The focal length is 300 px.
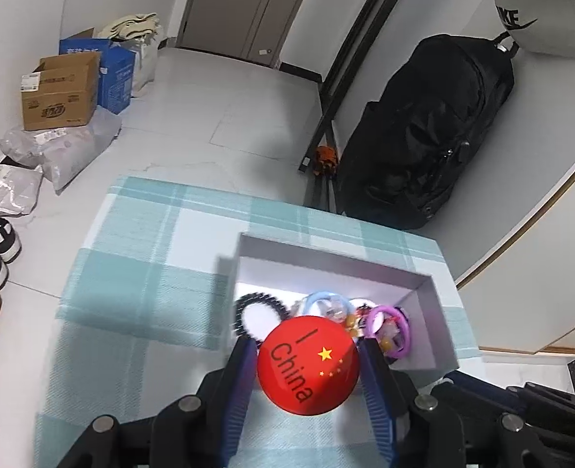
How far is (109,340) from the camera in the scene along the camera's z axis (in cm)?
18.3

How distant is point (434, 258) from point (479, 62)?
33.6 centimetres

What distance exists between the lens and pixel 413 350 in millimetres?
248

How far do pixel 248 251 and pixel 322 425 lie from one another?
0.147 m

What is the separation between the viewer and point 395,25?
944mm

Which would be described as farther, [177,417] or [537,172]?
[537,172]

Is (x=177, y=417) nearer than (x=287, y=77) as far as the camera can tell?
Yes

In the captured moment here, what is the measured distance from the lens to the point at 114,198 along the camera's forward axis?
0.273 m

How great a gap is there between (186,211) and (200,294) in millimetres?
99

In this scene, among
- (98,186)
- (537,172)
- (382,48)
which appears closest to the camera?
(537,172)

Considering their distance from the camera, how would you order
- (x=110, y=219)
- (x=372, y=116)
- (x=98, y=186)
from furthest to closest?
1. (x=98, y=186)
2. (x=372, y=116)
3. (x=110, y=219)

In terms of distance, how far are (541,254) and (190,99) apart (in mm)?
1542

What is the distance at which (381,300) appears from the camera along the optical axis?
11.12 inches

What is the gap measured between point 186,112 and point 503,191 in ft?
4.299

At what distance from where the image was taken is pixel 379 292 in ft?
0.899

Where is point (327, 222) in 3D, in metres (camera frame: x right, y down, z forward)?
(0.048, -0.014, 0.361)

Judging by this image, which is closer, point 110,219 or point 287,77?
point 110,219

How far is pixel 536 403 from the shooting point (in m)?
0.114

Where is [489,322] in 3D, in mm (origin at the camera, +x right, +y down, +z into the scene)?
(503, 206, 594)

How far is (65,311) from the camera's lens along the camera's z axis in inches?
7.14

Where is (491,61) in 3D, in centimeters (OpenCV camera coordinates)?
(32.9, -30.6, 35.3)

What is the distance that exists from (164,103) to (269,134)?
54.4cm

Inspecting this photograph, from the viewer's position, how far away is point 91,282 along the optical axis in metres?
0.207
